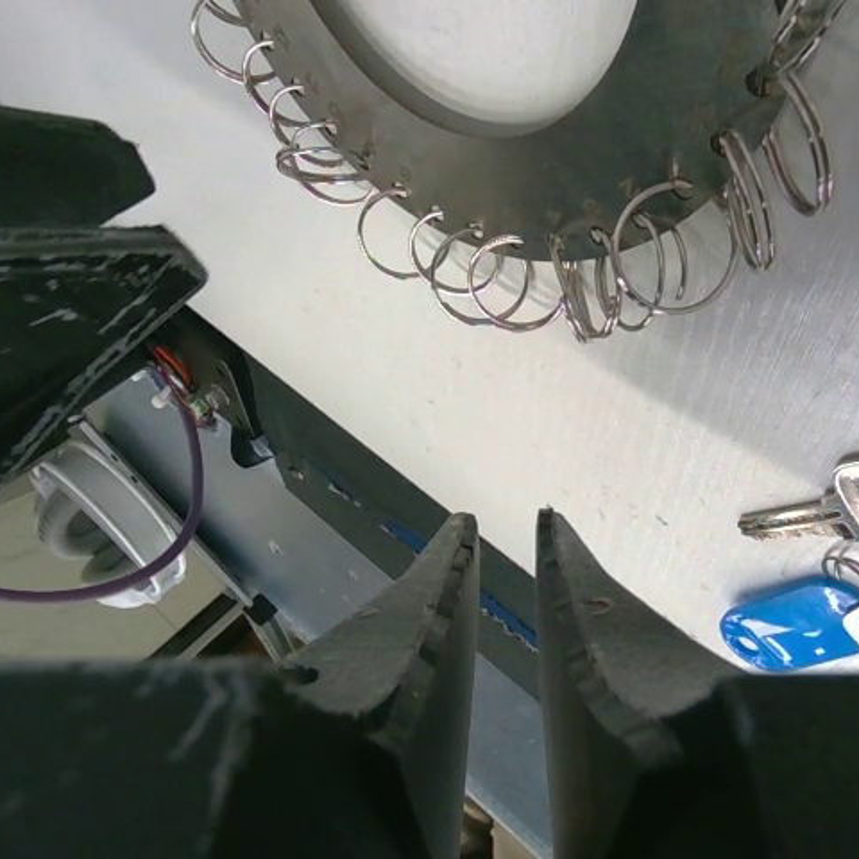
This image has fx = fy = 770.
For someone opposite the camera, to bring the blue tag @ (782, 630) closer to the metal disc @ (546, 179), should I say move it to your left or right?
right
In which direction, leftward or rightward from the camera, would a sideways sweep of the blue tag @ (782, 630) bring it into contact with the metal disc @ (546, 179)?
leftward
